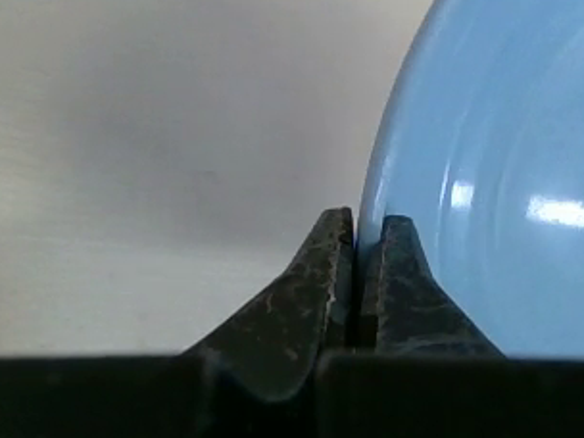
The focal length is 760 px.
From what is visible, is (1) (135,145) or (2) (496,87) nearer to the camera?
(2) (496,87)

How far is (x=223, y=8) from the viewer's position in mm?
318

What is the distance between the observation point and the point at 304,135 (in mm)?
335

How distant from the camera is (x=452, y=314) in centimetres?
9.3

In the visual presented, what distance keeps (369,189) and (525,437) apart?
9.9 centimetres

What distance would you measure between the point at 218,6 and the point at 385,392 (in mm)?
301

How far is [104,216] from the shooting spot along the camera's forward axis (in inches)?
11.86

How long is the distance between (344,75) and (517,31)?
0.651 feet

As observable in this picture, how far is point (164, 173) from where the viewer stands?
0.310 m

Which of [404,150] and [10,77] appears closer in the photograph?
[404,150]

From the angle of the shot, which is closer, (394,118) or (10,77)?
(394,118)

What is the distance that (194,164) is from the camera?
1.034 feet

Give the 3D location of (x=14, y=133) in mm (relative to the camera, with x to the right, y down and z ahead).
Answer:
(-99, -32, 287)

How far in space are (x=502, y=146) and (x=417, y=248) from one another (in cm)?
5.1

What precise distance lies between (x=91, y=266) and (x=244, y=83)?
0.096m

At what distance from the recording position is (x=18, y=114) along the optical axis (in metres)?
0.287

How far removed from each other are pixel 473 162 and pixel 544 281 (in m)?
0.039

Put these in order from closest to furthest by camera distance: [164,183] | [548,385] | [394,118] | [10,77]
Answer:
[548,385] < [394,118] < [10,77] < [164,183]

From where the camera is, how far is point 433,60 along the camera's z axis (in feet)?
0.421

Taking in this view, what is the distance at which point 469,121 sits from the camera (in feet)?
0.497

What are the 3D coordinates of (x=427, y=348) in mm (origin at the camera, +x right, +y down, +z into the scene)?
(15, 14, 82)

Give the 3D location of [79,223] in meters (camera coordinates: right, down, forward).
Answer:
(-0.078, 0.001, 0.298)

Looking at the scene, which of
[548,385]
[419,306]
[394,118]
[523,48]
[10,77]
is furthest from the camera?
[10,77]
